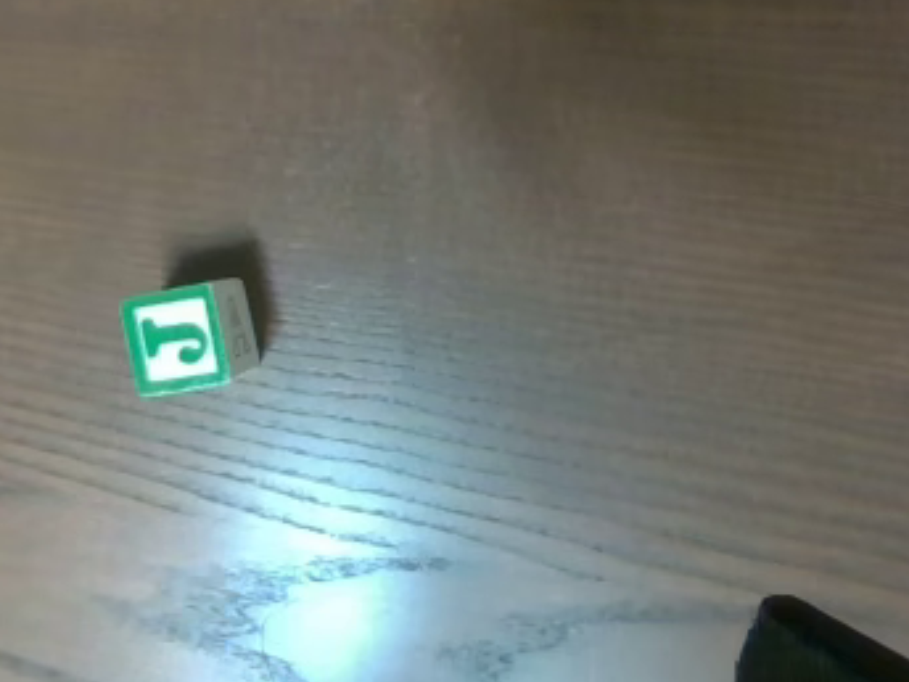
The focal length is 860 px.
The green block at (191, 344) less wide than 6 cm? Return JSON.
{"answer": true}
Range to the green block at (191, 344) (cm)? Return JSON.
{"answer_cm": 24.7}
